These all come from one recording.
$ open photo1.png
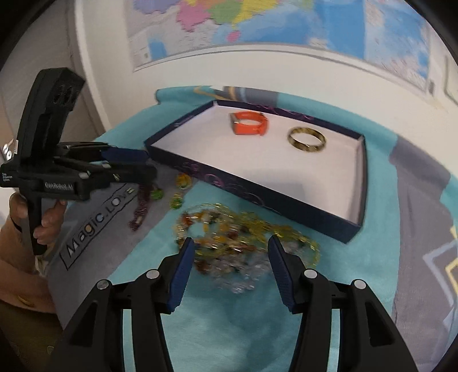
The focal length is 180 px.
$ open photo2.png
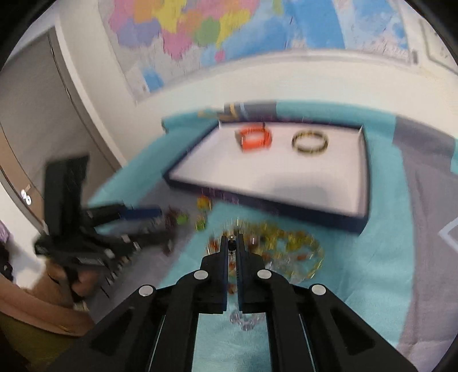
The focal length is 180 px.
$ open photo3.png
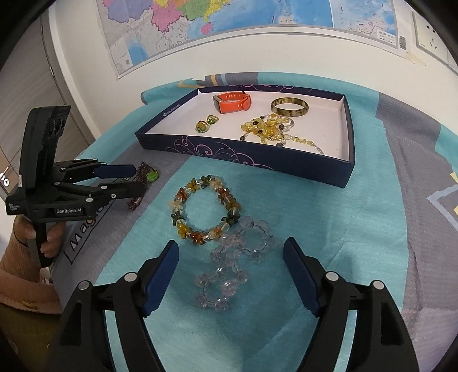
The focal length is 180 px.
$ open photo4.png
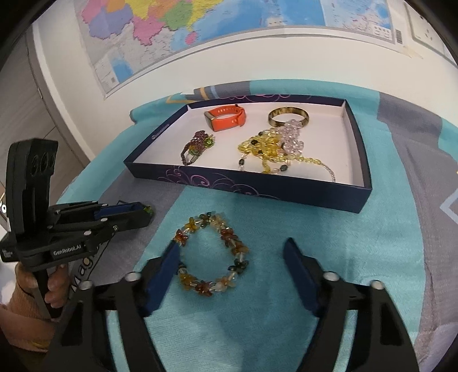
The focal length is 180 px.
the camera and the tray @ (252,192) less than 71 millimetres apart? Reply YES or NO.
NO.

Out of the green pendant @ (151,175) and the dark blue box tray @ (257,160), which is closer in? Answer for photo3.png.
The dark blue box tray.

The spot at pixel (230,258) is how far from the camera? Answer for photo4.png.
Approximately 128 millimetres.

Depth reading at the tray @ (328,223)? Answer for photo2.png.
Approximately 151 millimetres.

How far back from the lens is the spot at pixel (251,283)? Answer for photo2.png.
Approximately 75 millimetres.

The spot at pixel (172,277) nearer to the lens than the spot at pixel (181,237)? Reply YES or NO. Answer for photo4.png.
YES.

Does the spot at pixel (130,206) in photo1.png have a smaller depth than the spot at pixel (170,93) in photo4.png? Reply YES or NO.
YES.

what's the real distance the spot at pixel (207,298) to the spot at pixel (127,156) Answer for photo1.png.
Approximately 178 millimetres.

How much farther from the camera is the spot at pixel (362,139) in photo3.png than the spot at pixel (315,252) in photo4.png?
63 millimetres.

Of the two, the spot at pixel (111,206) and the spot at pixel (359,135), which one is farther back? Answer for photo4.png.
The spot at pixel (111,206).

